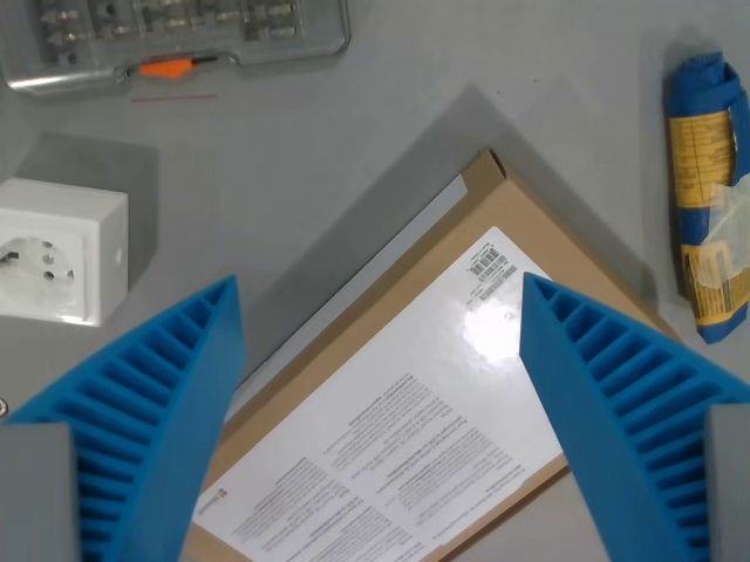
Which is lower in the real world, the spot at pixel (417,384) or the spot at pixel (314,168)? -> the spot at pixel (314,168)
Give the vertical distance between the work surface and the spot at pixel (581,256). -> 6.1 centimetres
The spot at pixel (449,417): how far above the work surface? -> 6.1 centimetres
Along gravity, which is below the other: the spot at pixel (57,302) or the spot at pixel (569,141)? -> the spot at pixel (569,141)
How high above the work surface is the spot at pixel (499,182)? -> 5.9 centimetres
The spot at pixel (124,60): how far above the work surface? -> 1.9 centimetres
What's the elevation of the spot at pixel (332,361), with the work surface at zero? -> 5.9 centimetres
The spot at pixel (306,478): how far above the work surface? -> 6.0 centimetres
